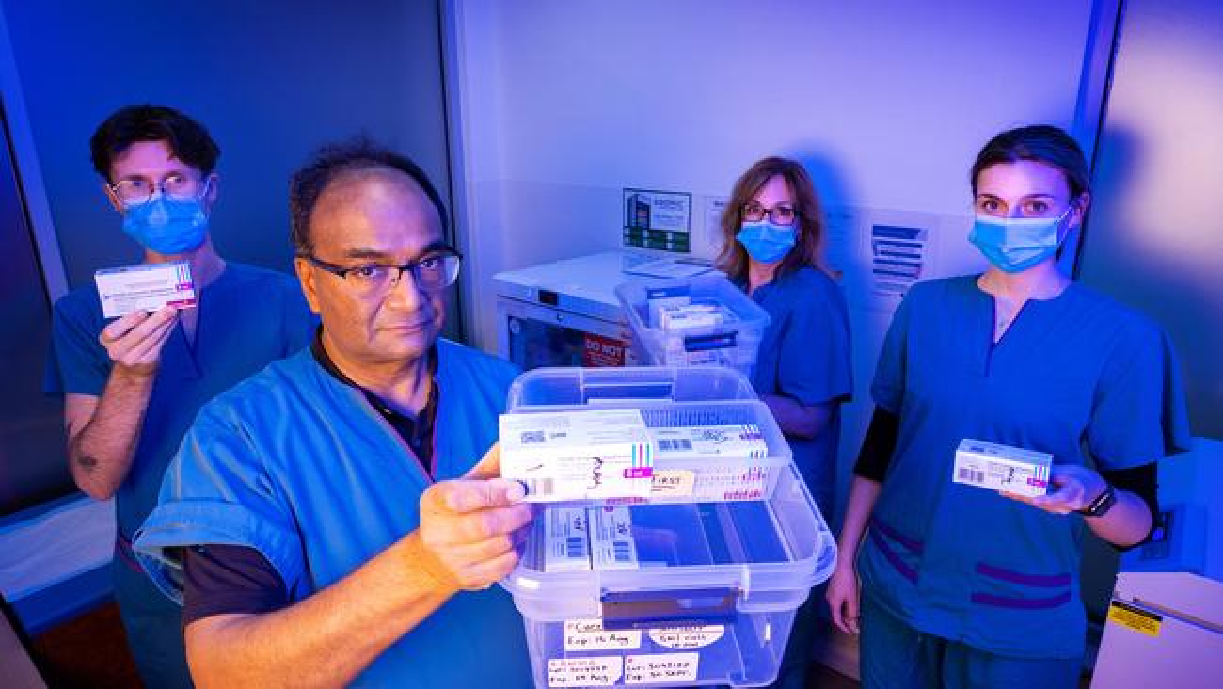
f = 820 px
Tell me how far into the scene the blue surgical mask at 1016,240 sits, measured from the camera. 1.098m.
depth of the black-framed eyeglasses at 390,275 0.855m.
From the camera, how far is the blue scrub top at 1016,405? 1.098m.
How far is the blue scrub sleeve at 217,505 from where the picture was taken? 0.761m.
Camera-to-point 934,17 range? 1.533m.
